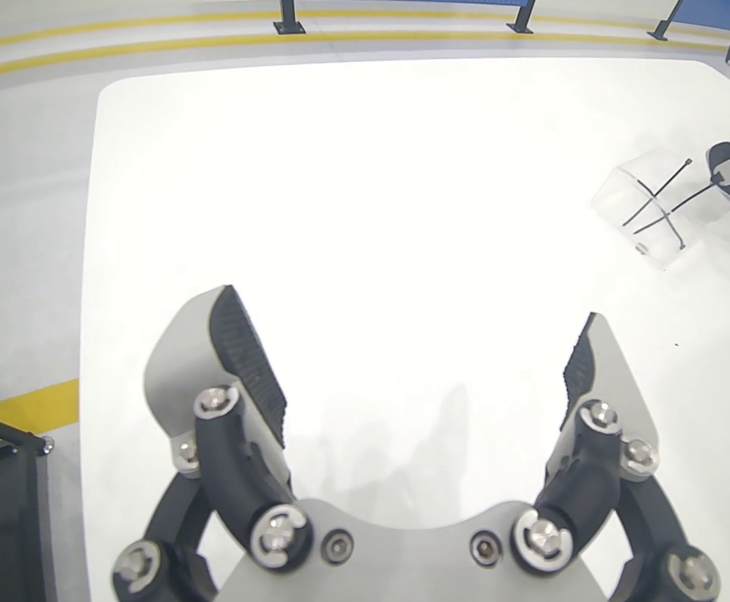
1. What distance separates the box near column 651, row 221 from the camera? A rough figure will do. Say it as you would aloud.
Twelve inches
2. So how far away from us is point column 116, row 475 in this picture? A rough figure will do. Say it as you would aloud.
Seven inches
3. distance from camera to point column 321, row 128? A rough figure will do. Say it as you would aloud.
Thirteen inches
4. Compare the depth of point column 429, row 23 and point column 393, row 457. Which is farther?
Point column 429, row 23
5. Quick one: depth of point column 288, row 235? A rough figure will do. Say it as you would aloud.
Ten inches
6. What's the camera's distance to point column 296, row 28? A rough figure will do. Say it as you would aloud.
Sixty-nine inches
